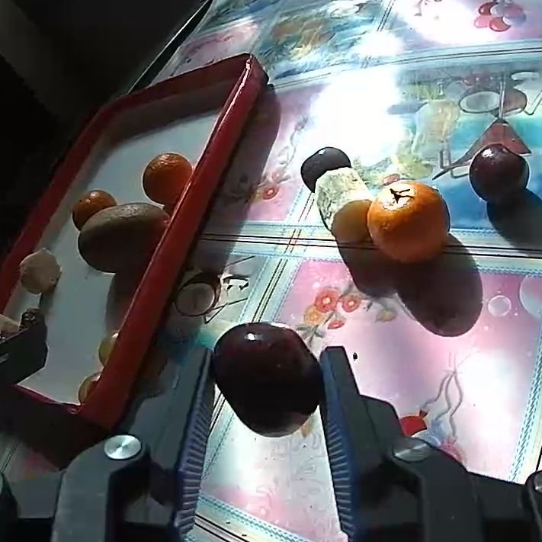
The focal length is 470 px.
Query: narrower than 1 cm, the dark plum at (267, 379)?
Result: no
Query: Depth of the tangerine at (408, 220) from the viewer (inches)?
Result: About 7.1 in.
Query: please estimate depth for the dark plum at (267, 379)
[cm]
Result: Its depth is about 11.0 cm.
